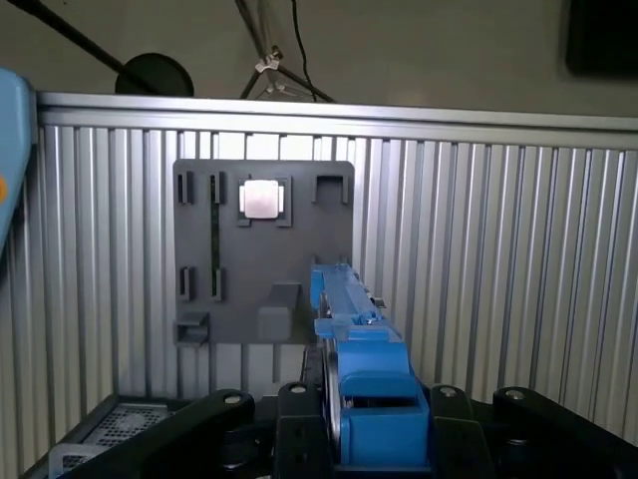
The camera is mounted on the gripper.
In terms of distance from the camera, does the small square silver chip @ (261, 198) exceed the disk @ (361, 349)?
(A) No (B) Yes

B

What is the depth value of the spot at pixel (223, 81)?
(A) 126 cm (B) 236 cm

A

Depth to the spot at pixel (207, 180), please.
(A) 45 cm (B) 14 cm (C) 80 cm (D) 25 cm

A

